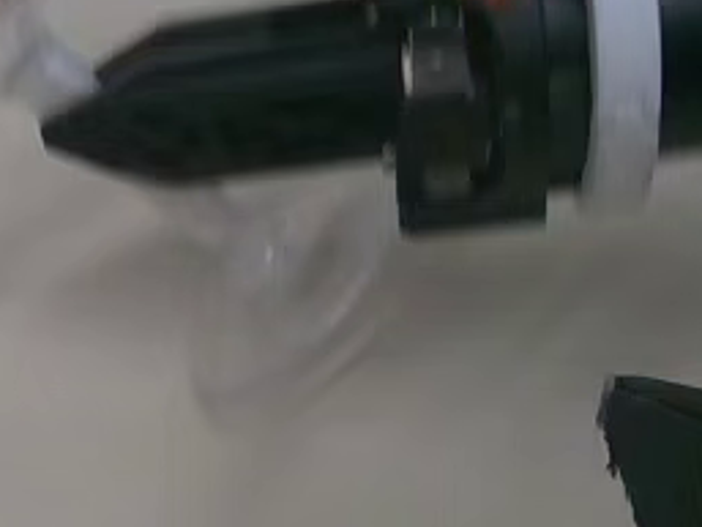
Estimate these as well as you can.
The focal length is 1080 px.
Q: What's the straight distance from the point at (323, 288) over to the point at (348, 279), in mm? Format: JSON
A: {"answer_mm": 7}
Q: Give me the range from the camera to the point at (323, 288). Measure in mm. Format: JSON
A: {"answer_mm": 289}
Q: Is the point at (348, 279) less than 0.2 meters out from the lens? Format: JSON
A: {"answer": false}
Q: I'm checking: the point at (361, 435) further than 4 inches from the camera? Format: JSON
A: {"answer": true}
